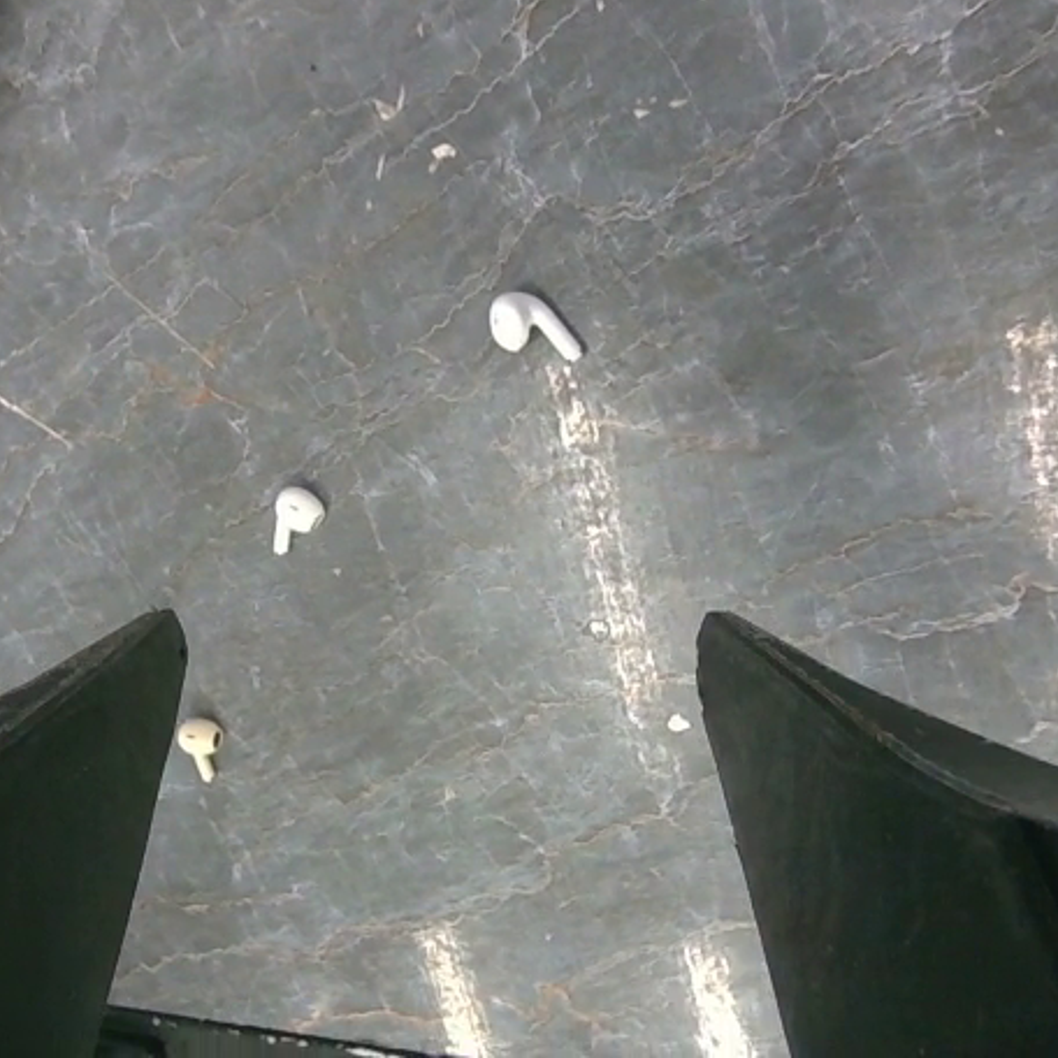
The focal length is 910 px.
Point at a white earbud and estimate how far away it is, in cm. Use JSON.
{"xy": [518, 314], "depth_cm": 28.4}
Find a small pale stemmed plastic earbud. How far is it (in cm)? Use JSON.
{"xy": [200, 734], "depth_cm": 38.8}
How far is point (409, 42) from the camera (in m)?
0.287
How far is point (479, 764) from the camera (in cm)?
34.3
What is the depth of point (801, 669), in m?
0.114
